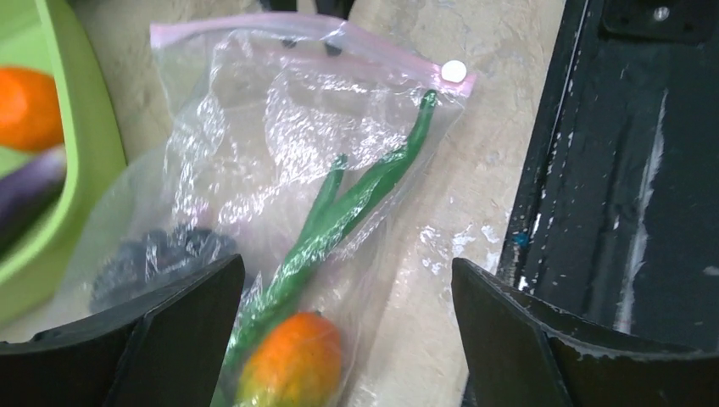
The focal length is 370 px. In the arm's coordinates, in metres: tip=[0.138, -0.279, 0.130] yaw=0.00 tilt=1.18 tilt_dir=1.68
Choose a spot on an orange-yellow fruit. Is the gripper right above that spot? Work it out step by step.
Orange-yellow fruit: pixel (291, 376)
Going straight down, the gripper lands at: (395, 293)
Gap right in the picture ≈ -0.049 m
Gap up in the picture ≈ -0.050 m
Picture right, in the arm's axes = (cos(yaw), sin(yaw)) = (cos(0.00), sin(0.00)) = (1.000, 0.000)
Picture up, in the arm's axes = (-sin(yaw), cos(yaw)) = (0.000, 1.000)
Move = gap right × picture right + gap up × picture up = -0.049 × (1.000, 0.000) + (-0.050) × (0.000, 1.000) = (-0.049, -0.050) m
New position = tip + move = (0.138, -0.279) + (-0.049, -0.050) = (0.089, -0.329) m
Distance to move = √((-0.049)² + (-0.050)²) = 0.070 m
Lined up (within 0.02 m)? 0.070 ≥ 0.02, so no
